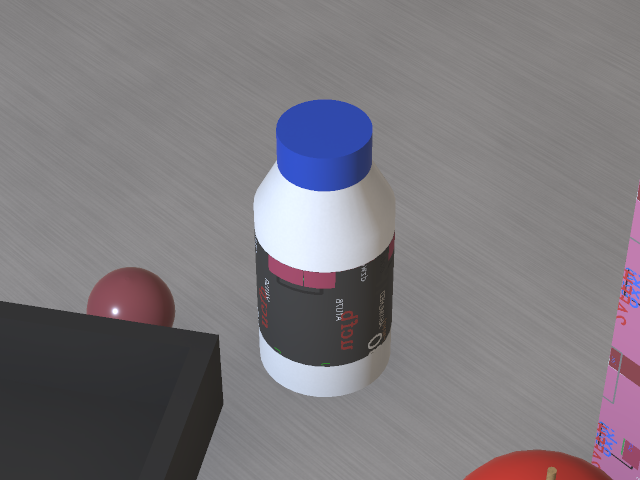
- Find the distance between the bottle located at <324, 253> and the camera. In mm, please. Leave out the unit.
= 487
- Quick check: how far is the bottle located at <324, 253> from the spot at <53, 159> in mm? Leave out the unit.
= 182
- From where the camera is, is the spot at <79, 330> the more distant one compared to the spot at <568, 126>? (Y/N)
= N.
- What is the distance between the camera and the spot at <53, 159> in mm? Leave out the unit.
= 628
- Next, the distance between the spot at <568, 126> and the spot at <246, 253>. In mm, please. Leave out the unit.
= 151
